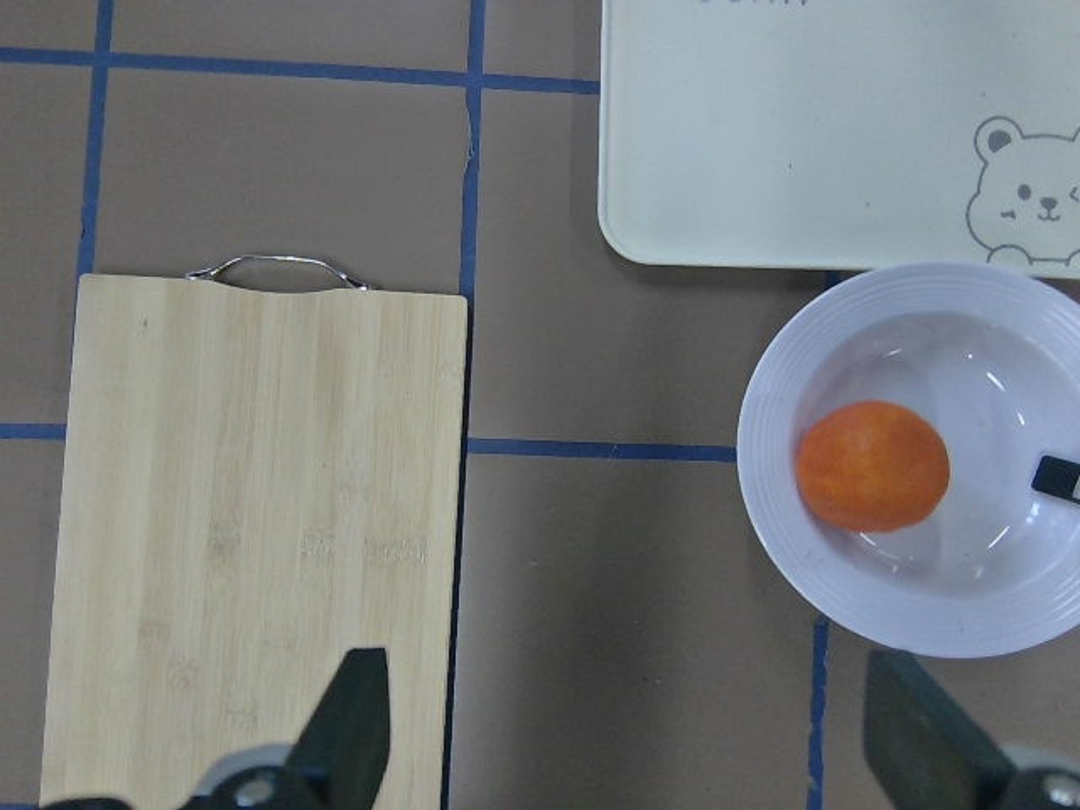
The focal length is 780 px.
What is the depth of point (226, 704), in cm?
48.2
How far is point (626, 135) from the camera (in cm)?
51.7
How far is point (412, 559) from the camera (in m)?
0.491
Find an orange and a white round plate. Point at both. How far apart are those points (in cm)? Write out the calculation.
Orange: at (871, 463), depth: about 47.0 cm
White round plate: at (969, 345), depth: about 49.7 cm
Offset in the image plane: about 10.4 cm
Depth offset = 49.7 - 47.0 = 2.7 cm
Total distance = sqrt(offset in the image plane^2 + depth offset^2) = sqrt(10.4^2 + 2.7^2) = 10.7 cm
